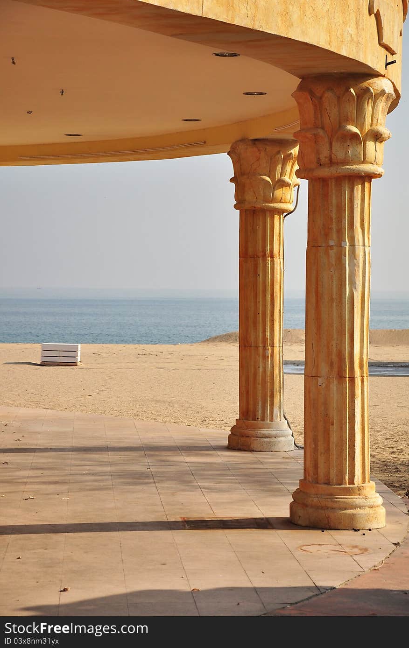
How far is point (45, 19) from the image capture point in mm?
7018

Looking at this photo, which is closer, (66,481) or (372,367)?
(66,481)

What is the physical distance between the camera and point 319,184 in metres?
7.83

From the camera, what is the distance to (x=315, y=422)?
784 centimetres

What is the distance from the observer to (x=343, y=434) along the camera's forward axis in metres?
7.77

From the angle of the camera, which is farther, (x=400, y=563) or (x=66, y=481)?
(x=66, y=481)

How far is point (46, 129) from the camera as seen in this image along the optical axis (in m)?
12.6

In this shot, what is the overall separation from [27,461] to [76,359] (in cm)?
1747

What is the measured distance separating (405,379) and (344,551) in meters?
18.2

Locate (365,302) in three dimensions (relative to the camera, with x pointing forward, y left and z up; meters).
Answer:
(7.85, -1.48, 0.19)

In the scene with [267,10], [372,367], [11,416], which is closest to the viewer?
[267,10]

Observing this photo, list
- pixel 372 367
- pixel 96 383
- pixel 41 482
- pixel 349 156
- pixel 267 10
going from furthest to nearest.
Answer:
pixel 372 367 → pixel 96 383 → pixel 41 482 → pixel 349 156 → pixel 267 10

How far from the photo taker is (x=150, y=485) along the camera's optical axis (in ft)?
31.2

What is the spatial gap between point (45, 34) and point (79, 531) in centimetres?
437

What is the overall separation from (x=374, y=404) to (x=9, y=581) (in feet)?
45.7

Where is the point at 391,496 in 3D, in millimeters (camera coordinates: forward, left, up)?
(9235, -2011, -1860)

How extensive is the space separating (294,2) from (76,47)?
2.28m

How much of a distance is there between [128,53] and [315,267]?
8.88 ft

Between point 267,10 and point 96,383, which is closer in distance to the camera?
point 267,10

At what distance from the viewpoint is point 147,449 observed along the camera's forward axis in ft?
38.5

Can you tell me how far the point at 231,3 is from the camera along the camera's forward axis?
6.12m

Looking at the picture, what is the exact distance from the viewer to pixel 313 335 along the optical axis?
7878 mm

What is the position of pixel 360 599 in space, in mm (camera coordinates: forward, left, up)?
(5782, -1054, -1858)
